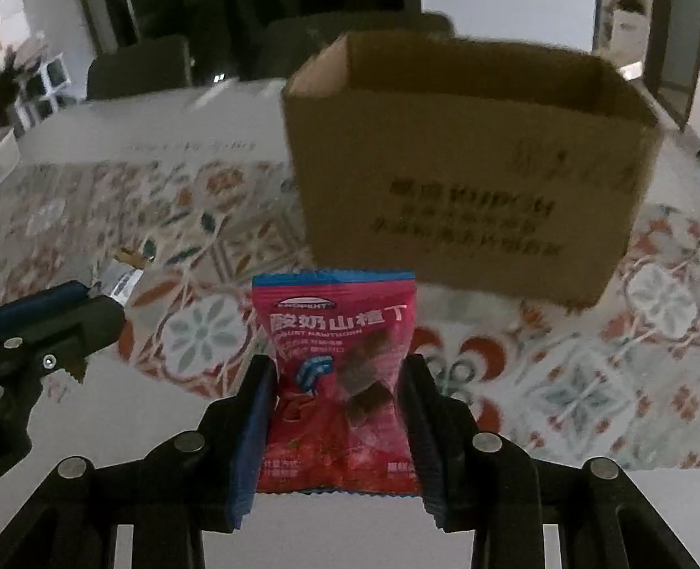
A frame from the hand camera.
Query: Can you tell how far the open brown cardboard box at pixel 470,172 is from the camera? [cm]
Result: 21.8 cm.
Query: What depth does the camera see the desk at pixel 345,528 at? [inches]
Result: 7.5 in.
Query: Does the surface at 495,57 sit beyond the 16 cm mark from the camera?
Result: Yes.
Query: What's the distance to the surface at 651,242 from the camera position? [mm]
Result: 304 mm.
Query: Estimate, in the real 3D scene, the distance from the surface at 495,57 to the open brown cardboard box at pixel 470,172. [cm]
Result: 14.4 cm.
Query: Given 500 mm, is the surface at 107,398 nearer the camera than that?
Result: Yes.
